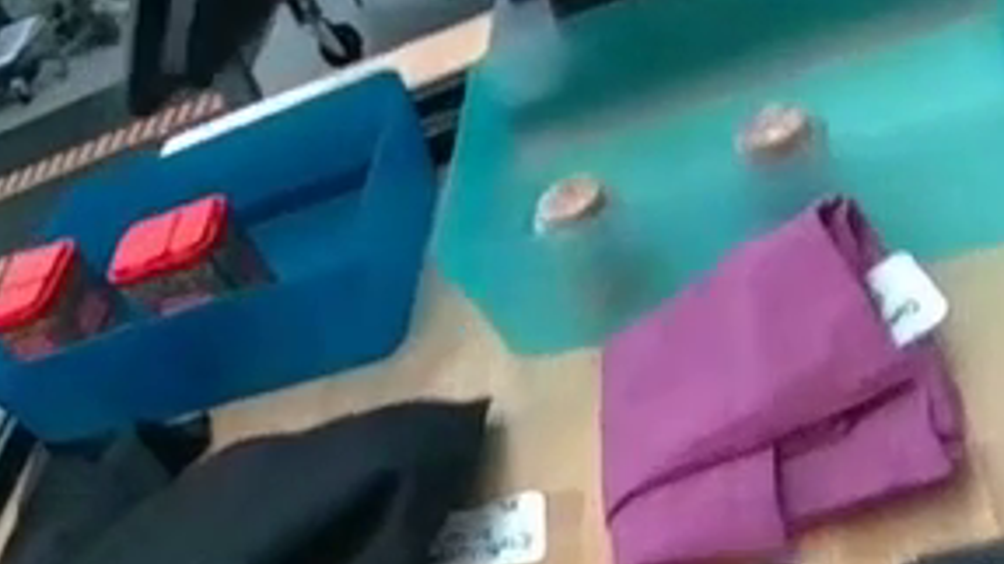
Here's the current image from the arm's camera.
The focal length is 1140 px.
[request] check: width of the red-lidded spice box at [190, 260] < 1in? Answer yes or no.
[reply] No
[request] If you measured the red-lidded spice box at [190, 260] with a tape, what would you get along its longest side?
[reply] 2.9in
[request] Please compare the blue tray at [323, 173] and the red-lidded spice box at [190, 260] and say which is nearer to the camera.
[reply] The red-lidded spice box
